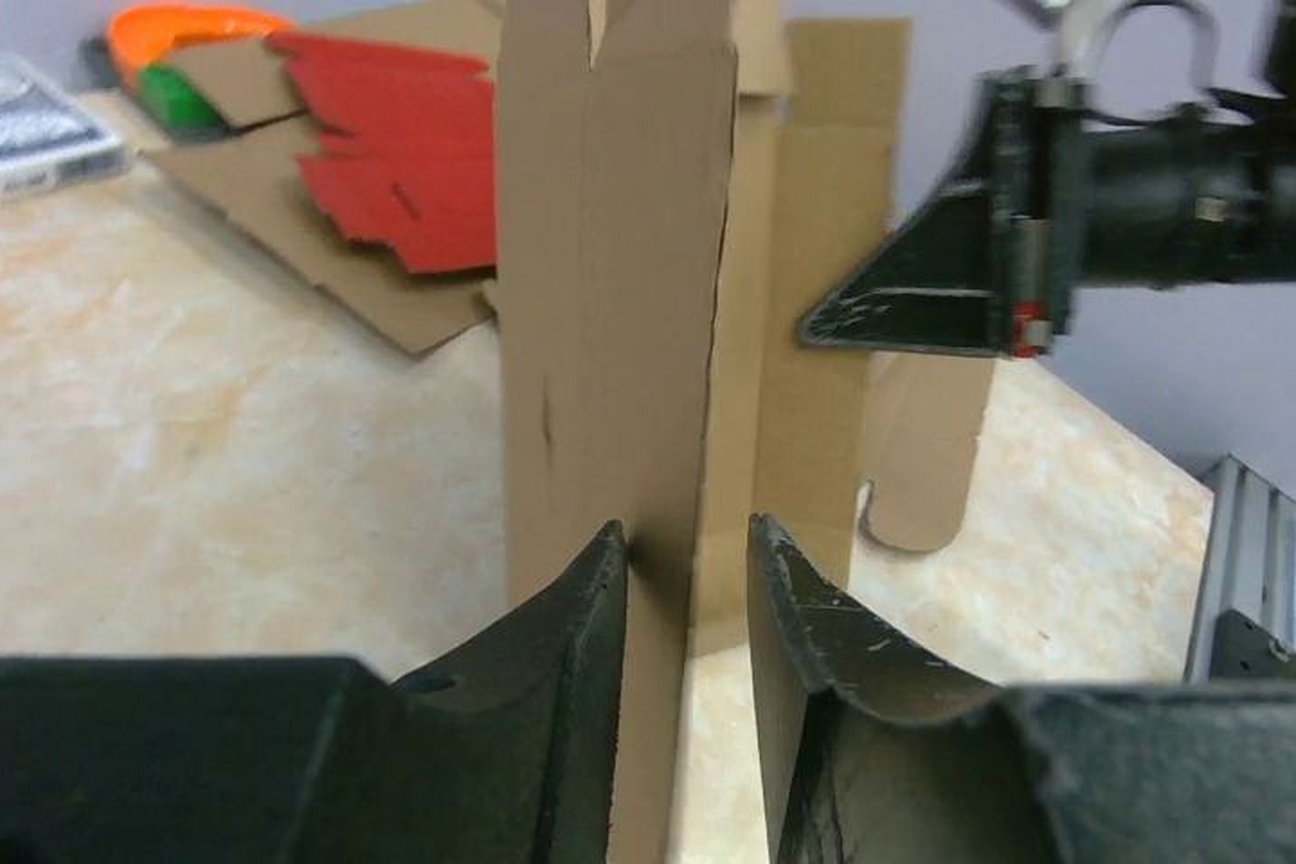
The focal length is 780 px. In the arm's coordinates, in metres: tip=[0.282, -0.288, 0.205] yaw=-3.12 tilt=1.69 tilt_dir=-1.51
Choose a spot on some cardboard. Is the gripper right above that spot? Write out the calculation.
Cardboard: at (242, 175)
Going straight down, the gripper lands at: (515, 862)
Error right in the image ≈ -0.208 m
Error up in the image ≈ 0.306 m
Image right, in the arm's axes = (cos(yaw), sin(yaw)) = (cos(-3.12), sin(-3.12)) = (-1.000, -0.022)
Image up, in the arm's axes = (-sin(yaw), cos(yaw)) = (0.022, -1.000)
Move = error right × image right + error up × image up = -0.208 × (-1.000, -0.022) + 0.306 × (0.022, -1.000) = (0.215, -0.301) m
New position = tip + move = (0.282, -0.288) + (0.215, -0.301) = (0.497, -0.589) m
Length of the move = √(0.215² + (-0.301)²) = 0.370 m
Lined up (within 0.02 m)? 0.370 ≥ 0.02, so no
